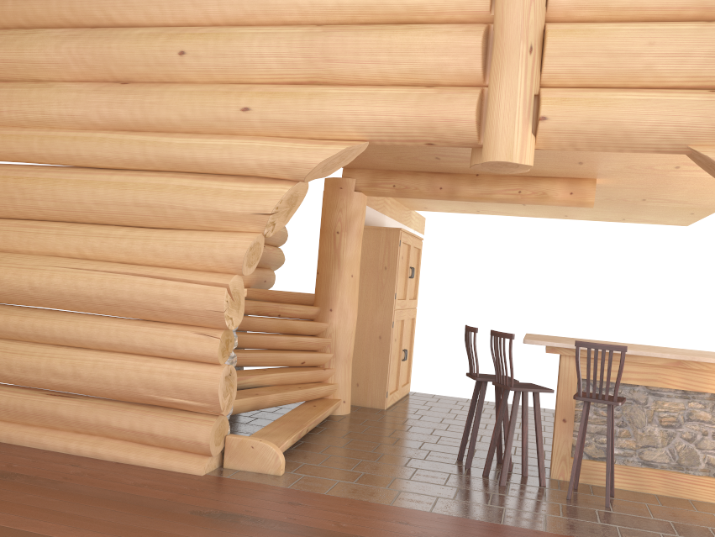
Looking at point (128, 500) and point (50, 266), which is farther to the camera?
point (50, 266)

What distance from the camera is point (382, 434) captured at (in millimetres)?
8169

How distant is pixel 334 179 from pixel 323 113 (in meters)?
3.37

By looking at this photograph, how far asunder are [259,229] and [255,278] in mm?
3695

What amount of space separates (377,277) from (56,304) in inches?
180

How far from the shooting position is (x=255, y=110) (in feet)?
19.5

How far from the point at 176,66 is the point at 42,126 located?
4.60 feet

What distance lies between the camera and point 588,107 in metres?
5.32

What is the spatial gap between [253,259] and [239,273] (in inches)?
6.9

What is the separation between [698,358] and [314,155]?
3.72 meters

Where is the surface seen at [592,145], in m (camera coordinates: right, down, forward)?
(1.69, -0.88, 5.43)

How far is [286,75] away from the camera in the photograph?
19.6 ft

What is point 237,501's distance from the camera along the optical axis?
5.33m

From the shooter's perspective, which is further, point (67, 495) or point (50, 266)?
point (50, 266)

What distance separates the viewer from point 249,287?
9721 mm

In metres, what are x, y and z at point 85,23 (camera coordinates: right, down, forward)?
(-2.40, -2.17, 6.52)

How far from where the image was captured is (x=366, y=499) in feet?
18.6

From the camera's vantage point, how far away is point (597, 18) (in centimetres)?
550

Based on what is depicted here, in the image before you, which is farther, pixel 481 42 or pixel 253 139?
pixel 253 139

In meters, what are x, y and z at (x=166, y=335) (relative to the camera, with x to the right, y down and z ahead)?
(-1.57, 0.55, 6.07)

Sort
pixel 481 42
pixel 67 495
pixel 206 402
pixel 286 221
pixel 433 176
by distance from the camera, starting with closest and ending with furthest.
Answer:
pixel 67 495 → pixel 481 42 → pixel 206 402 → pixel 286 221 → pixel 433 176

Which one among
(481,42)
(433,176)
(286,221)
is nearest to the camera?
(481,42)

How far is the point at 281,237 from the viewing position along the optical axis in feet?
34.5
